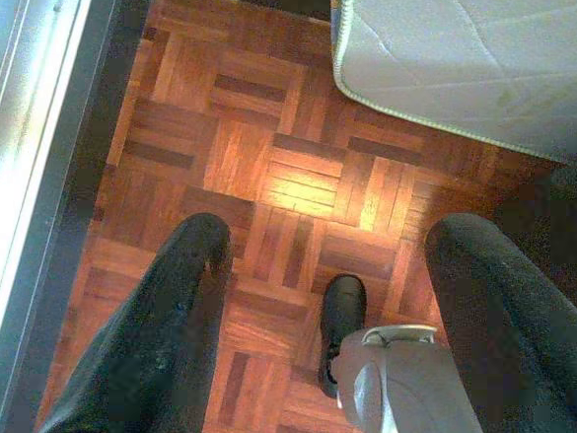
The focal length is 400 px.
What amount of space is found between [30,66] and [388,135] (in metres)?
0.538

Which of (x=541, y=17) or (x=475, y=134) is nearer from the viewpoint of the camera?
(x=541, y=17)

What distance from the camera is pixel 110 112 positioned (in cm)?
65.3

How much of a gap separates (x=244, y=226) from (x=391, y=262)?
25.1 centimetres

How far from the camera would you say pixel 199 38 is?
0.673 metres

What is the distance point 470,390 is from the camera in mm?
79

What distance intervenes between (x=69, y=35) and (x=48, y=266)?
340 mm

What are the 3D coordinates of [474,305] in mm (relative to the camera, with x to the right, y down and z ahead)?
(37, 18, 78)

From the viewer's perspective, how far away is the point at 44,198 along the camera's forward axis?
0.571m

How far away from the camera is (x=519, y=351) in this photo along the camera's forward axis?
0.062m

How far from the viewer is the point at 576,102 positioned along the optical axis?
43.2 centimetres

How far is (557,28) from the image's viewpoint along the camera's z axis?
32.7 cm

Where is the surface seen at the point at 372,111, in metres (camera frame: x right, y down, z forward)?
(0.139, -0.173, 0.656)

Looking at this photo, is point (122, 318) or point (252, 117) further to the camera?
point (252, 117)

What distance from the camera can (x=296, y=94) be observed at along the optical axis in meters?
0.663

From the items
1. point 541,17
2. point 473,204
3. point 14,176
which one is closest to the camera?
point 541,17

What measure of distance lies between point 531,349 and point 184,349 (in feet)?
0.180

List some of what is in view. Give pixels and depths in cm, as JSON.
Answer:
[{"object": "parquet floor", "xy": [258, 176], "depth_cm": 66.6}]
